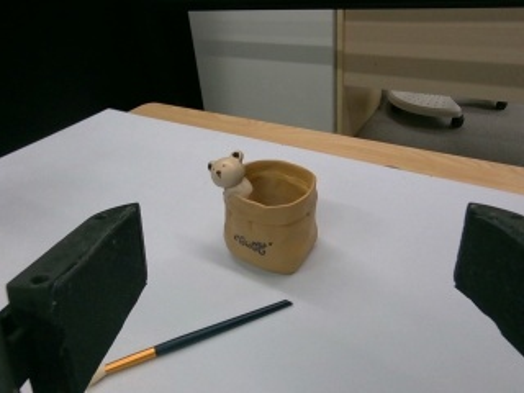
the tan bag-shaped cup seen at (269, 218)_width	74 millimeters
